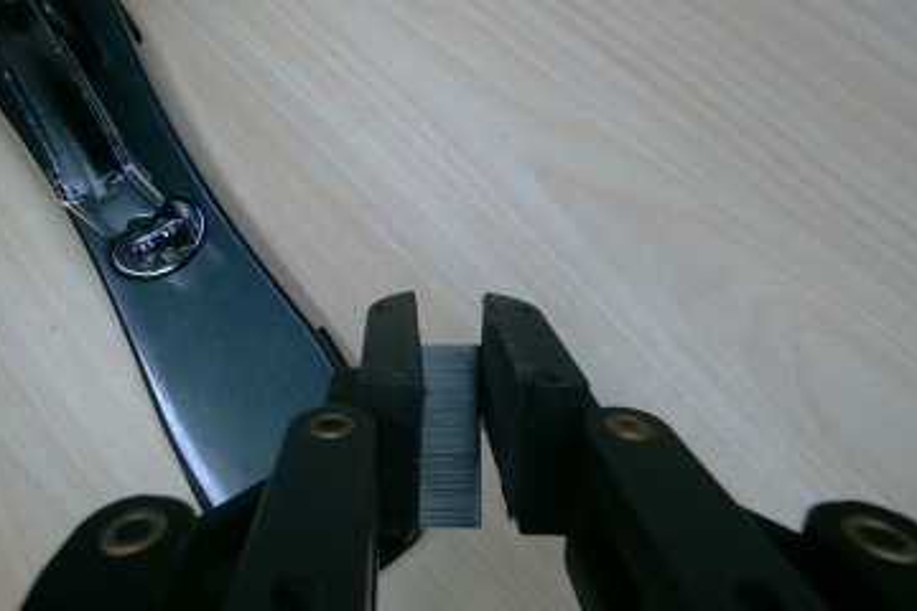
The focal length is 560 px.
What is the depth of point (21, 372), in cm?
16.3
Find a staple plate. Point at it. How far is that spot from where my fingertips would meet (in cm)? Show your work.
Where the fingertips would meet: at (445, 337), depth: about 11.2 cm
Staple plate: at (159, 238), depth: about 15.6 cm
Ahead = object depth - fingertip depth = 15.6 - 11.2 = 4.4 cm
Right of the fingertips: about -7.7 cm
Down from the fingertips: about -2.5 cm
Total distance = sqrt(ahead^2 + right^2 + down^2) = sqrt(4.4^2 + (-7.7)^2 + (-2.5)^2) = 9.2 cm
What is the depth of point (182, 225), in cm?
15.7
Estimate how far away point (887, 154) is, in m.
0.175
